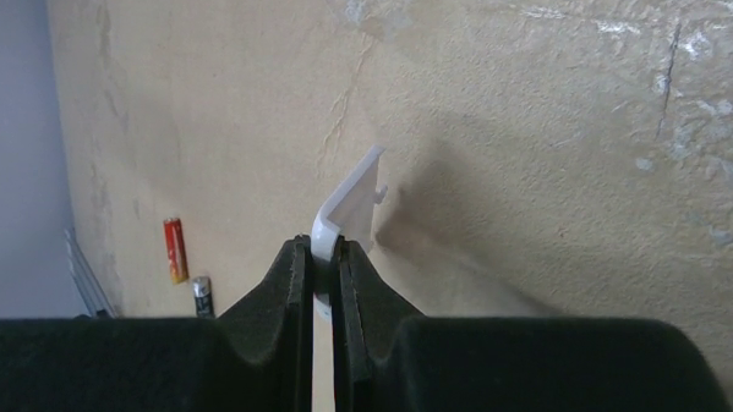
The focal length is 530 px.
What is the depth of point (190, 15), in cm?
28.5
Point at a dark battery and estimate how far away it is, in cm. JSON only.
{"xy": [201, 283], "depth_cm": 31.9}
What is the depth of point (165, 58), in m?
0.327
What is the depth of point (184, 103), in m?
0.312
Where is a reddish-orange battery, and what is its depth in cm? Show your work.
Pixel: (171, 225)
Opposite edges: (171, 218), (180, 282)
Size in pixels = √((180 − 171)² + (282 − 218)²) = 65 px
Physical size ≈ 4.3 cm
Depth = focal length × physical size / size in pixels = 530 × 4.3 / 65 = 35.1 cm
